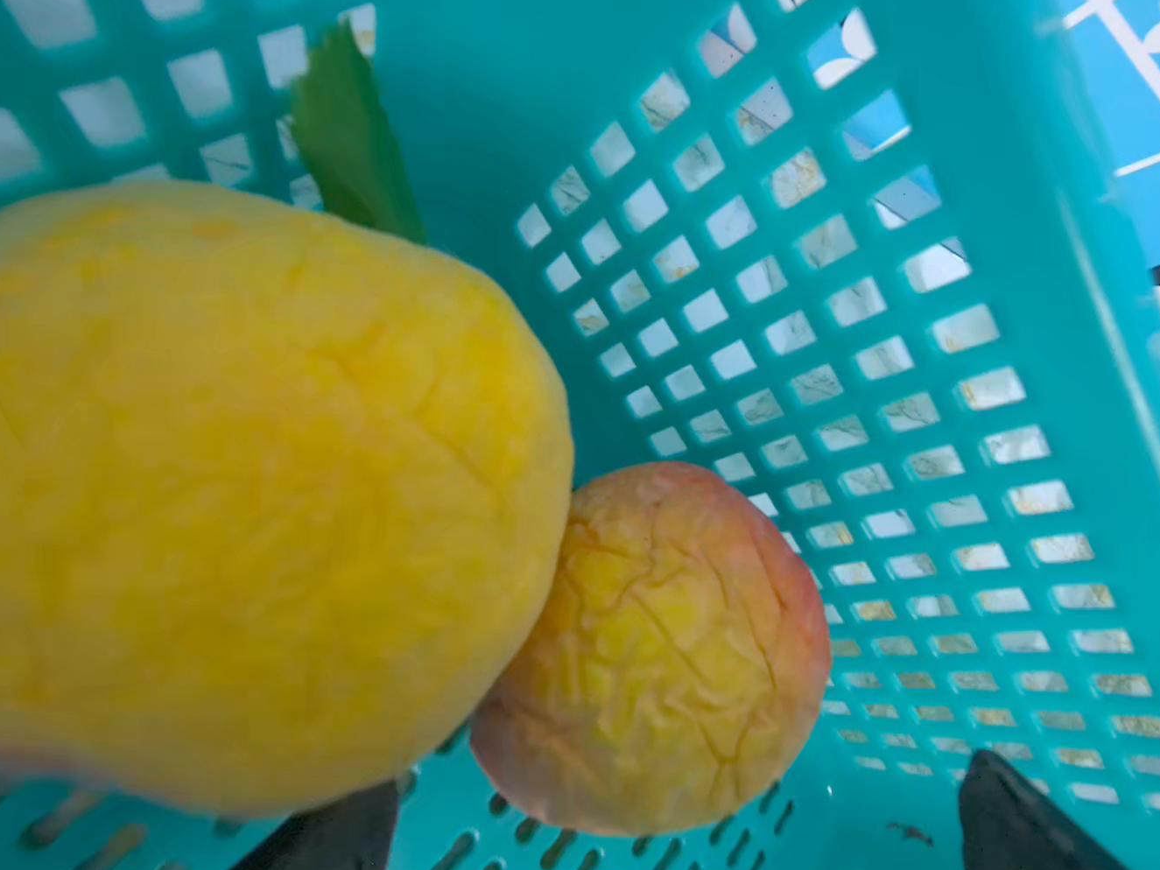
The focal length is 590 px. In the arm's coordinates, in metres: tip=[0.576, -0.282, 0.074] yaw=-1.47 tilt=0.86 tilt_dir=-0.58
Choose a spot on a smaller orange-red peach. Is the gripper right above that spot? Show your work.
Smaller orange-red peach: at (656, 657)
Where the gripper would land: (668, 781)
Offset right in the image: about -0.007 m
Offset up in the image: about 0.020 m
Image right, in the arm's axes = (cos(yaw), sin(yaw)) = (cos(-1.47), sin(-1.47)) = (0.101, -0.995)
Image up, in the arm's axes = (-sin(yaw), cos(yaw)) = (0.995, 0.101)
Move = offset right * image right + offset up * image up = -0.007 * (0.101, -0.995) + 0.020 * (0.995, 0.101) = (0.019, 0.009) m
New position = tip + move = (0.576, -0.282) + (0.019, 0.009) = (0.595, -0.273) m
Length of the move = sqrt(0.019^2 + 0.009^2) = 0.021 m
Lined up (within 0.02 m)? 0.021 >= 0.02, so no
